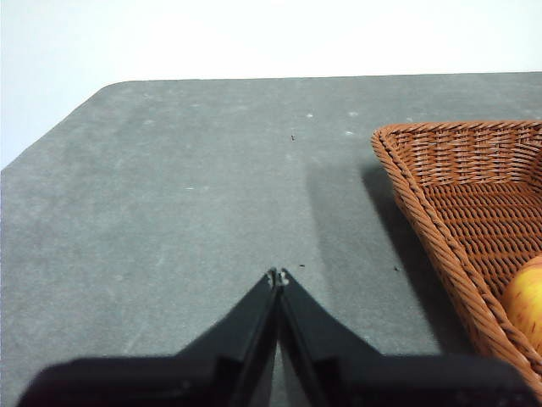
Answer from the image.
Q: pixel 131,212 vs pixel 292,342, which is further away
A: pixel 131,212
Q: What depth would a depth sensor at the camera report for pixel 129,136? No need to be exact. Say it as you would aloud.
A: five hundred twenty-six millimetres
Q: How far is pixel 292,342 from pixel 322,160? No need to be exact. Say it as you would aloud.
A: three hundred eighty millimetres
